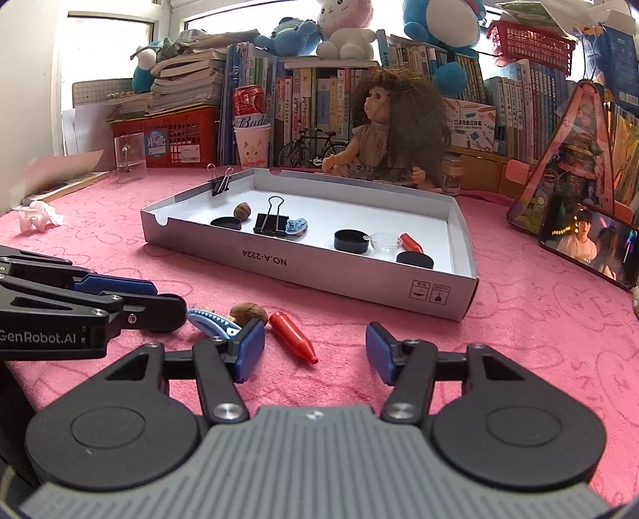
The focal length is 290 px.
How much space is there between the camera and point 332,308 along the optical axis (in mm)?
200

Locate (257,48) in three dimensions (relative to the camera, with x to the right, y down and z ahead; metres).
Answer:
(-0.136, -0.479, 0.564)

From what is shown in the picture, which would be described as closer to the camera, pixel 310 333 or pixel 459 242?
pixel 310 333

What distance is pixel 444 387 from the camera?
137 millimetres

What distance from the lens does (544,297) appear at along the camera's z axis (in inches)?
8.42

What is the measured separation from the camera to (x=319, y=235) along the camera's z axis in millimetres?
304

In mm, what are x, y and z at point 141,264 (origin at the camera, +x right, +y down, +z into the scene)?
(-156, 9, 235)

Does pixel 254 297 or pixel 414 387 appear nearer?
pixel 414 387

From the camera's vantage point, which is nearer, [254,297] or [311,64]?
[254,297]

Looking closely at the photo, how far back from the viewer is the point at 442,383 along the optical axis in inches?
5.54

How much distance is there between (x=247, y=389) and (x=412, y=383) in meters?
0.10

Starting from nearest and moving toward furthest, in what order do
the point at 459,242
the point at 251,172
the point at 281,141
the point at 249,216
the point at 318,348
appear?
the point at 318,348, the point at 459,242, the point at 249,216, the point at 251,172, the point at 281,141

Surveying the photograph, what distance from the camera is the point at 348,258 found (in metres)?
0.20

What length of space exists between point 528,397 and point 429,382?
0.03 m

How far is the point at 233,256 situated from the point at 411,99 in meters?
0.37

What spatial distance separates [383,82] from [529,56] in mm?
378

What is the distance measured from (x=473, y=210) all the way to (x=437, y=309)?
32.0 cm

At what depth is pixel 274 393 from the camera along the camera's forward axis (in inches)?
5.33

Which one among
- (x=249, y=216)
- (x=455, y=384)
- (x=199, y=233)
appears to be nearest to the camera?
(x=455, y=384)

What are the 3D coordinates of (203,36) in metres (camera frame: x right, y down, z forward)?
(-0.278, -0.537, 0.551)

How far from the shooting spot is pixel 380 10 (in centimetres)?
54.7

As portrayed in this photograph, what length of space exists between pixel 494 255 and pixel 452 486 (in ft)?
1.01

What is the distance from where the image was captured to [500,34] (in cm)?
41.8
